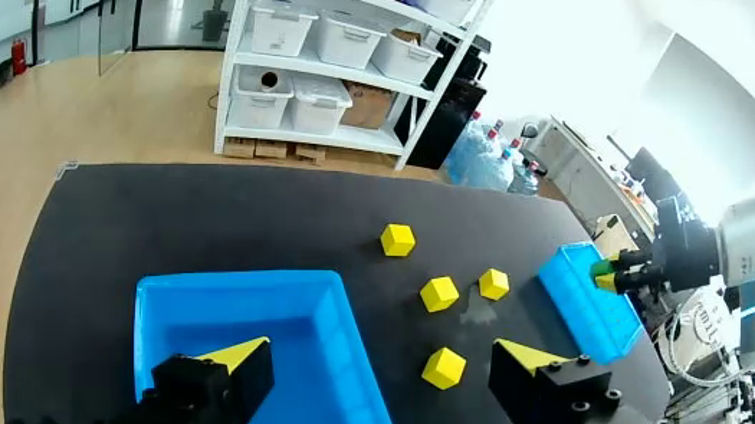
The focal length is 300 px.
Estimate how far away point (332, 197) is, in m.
0.420
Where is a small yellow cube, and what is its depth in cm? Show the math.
Pixel: (439, 295)
Edge pixels: (423, 301), (454, 286)
Apparent span = √((454 − 423)² + (301 − 286)²) = 34 px
Physical span ≈ 4.1 cm
Distance from the camera = focal length × physical span / apparent span = 300 × 4.1 / 34 = 36.2 cm
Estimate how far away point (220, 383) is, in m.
0.072
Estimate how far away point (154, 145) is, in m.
1.222
